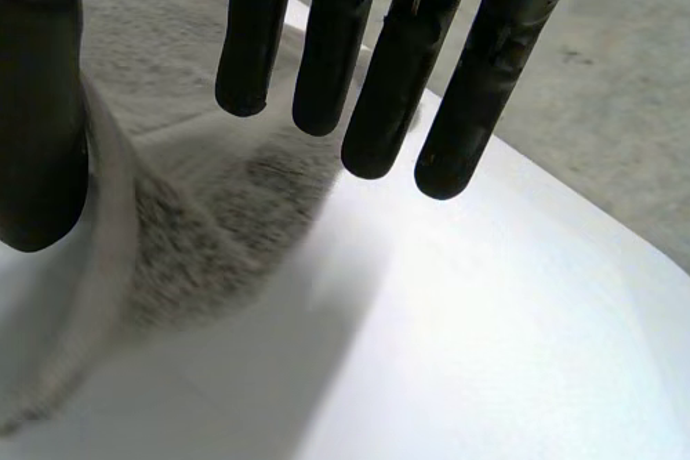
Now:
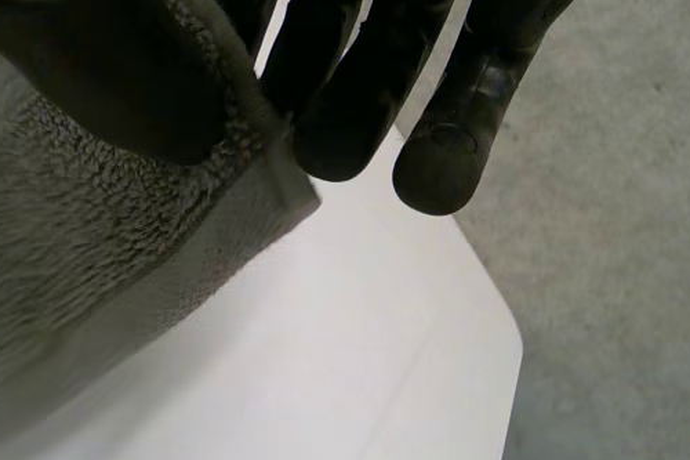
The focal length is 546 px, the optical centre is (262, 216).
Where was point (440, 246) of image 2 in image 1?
[565, 206]
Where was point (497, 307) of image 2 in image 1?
[647, 250]
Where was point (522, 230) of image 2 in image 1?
[636, 157]
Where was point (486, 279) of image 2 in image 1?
[618, 225]
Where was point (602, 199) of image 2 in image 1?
out of view
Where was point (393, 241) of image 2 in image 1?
[532, 215]
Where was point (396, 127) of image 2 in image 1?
hidden
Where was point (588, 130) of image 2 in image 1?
[671, 21]
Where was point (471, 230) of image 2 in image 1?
[577, 179]
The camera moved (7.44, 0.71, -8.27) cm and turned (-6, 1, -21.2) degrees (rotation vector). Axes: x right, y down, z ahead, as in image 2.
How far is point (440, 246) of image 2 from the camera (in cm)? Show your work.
Same point in image 1: (565, 206)
Lens distortion: small
Corrected for the turn = (565, 206) rotated by (6, -1, 21.2) degrees = (546, 258)
Parallax in x = 546 - 440 = 106 px
Pixels from centre = 546 - 262 = 284 px
Depth = (focal length * move right - pixels from centre * move ahead) / parallax = (546 * 7.44 - 284 * (-8.27)) / 106 = (4062.24 - (-2348.68)) / 106 = 6410.92 / 106 = 60.5 cm
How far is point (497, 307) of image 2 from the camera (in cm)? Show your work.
Same point in image 1: (647, 250)
Lens distortion: small
Corrected for the turn = (647, 250) rotated by (6, -1, 21.2) degrees = (601, 326)
Parallax in x = 601 - 497 = 104 px
Pixels from centre = 601 - 262 = 339 px
Depth = (focal length * move right - pixels from centre * move ahead) / parallax = (546 * 7.44 - 339 * (-8.27)) / 104 = (4062.24 - (-2803.53)) / 104 = 6865.77 / 104 = 66.0 cm
